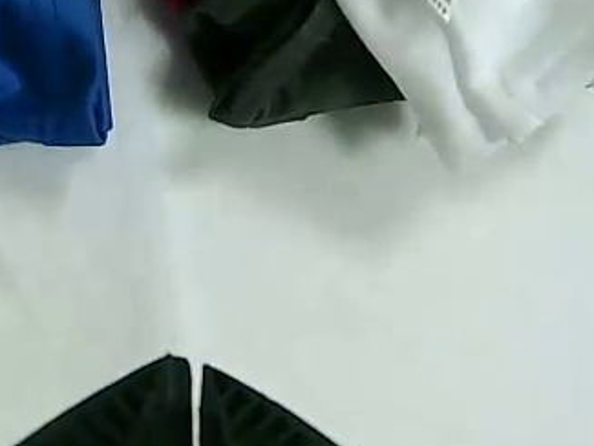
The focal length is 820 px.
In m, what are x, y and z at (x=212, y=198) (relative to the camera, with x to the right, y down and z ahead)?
(-0.028, -0.008, 0.271)

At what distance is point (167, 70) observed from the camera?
0.889 ft

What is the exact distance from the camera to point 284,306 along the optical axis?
0.275 meters

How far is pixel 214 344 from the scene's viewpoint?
26.6cm

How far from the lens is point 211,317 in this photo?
0.876 feet

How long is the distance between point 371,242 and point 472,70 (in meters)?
0.072

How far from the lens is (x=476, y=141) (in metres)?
0.250

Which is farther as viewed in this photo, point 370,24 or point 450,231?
point 450,231

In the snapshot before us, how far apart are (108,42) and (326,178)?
8.5 centimetres

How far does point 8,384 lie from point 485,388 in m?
0.162

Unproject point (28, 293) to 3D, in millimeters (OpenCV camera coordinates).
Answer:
(-84, 22, 251)

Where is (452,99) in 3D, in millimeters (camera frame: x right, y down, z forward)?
(44, -35, 243)

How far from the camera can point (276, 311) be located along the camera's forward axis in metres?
0.274

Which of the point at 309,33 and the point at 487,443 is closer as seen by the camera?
the point at 309,33

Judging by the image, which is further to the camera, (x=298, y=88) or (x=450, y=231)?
(x=450, y=231)

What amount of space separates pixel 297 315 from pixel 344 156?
57 millimetres

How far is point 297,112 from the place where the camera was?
0.849ft

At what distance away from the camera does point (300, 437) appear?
11.7 centimetres

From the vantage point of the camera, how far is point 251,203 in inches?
10.83

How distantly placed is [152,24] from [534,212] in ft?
0.492

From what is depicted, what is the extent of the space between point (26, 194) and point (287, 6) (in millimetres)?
98
